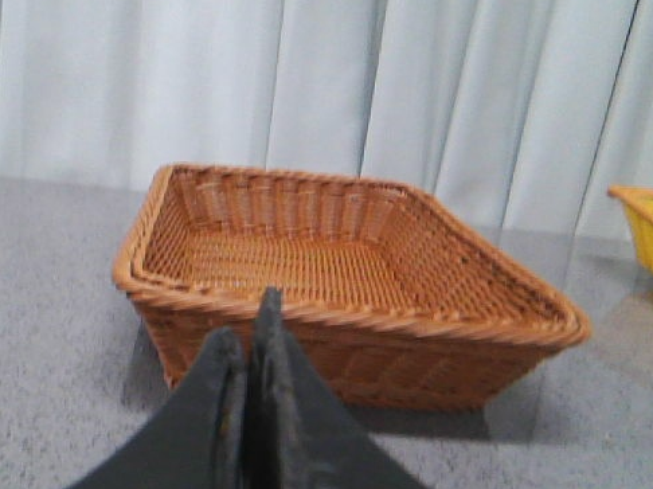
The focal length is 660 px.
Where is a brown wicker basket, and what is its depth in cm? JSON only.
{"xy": [350, 278], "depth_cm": 52.4}
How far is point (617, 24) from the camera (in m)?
0.764
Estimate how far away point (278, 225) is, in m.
0.618
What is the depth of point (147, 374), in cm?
36.3
